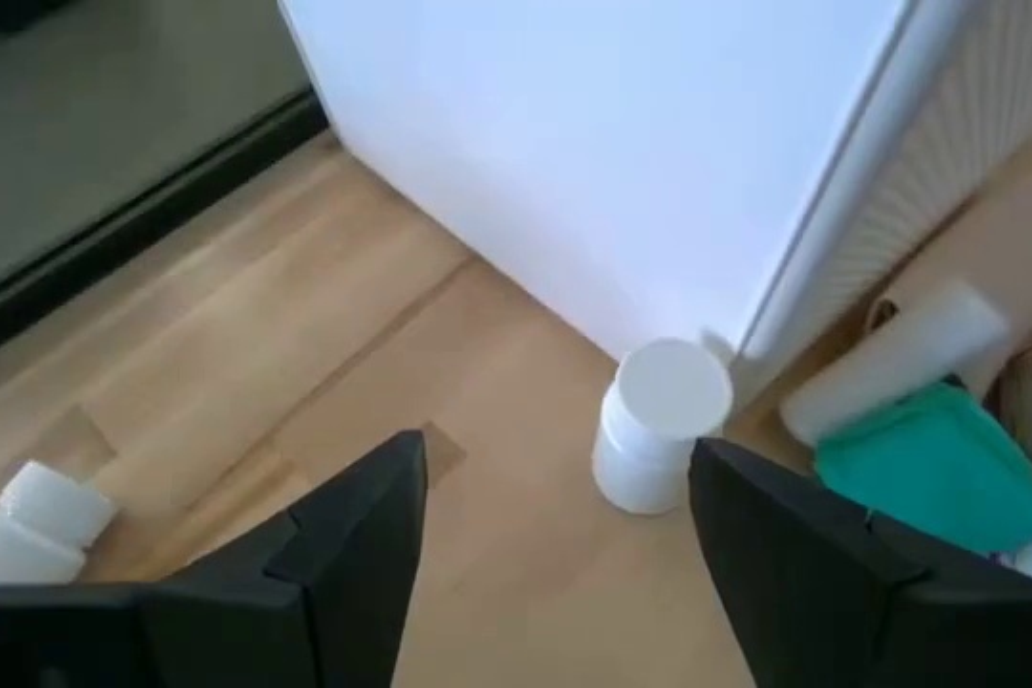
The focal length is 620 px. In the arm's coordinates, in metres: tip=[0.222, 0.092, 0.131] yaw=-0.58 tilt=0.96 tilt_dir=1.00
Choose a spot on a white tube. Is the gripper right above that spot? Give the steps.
White tube: at (948, 323)
Where the gripper would land: (533, 621)
Offset right in the picture ≈ 0.139 m
Offset up in the picture ≈ 0.079 m
Picture right, in the arm's axes = (cos(yaw), sin(yaw)) = (cos(-0.58), sin(-0.58)) = (0.836, -0.548)
Picture up, in the arm's axes = (-sin(yaw), cos(yaw)) = (0.548, 0.836)
Move = offset right × picture right + offset up × picture up = 0.139 × (0.836, -0.548) + 0.079 × (0.548, 0.836) = (0.159, -0.010) m
New position = tip + move = (0.222, 0.092) + (0.159, -0.010) = (0.381, 0.082) m
Distance to move = √(0.159² + (-0.010)²) = 0.159 m
Lined up (within 0.02 m)? 0.159 ≥ 0.02, so no
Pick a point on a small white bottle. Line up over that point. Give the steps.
Small white bottle: at (669, 398)
Where the gripper would land: (533, 621)
Offset right in the picture ≈ 0.039 m
Offset up in the picture ≈ 0.047 m
Picture right, in the arm's axes = (cos(yaw), sin(yaw)) = (cos(-0.58), sin(-0.58)) = (0.836, -0.548)
Picture up, in the arm's axes = (-sin(yaw), cos(yaw)) = (0.548, 0.836)
Move = offset right × picture right + offset up × picture up = 0.039 × (0.836, -0.548) + 0.047 × (0.548, 0.836) = (0.058, 0.018) m
New position = tip + move = (0.222, 0.092) + (0.058, 0.018) = (0.280, 0.110) m
Distance to move = √(0.058² + 0.018²) = 0.061 m
Lined up already (within 0.02 m)? 0.061 ≥ 0.02, so no
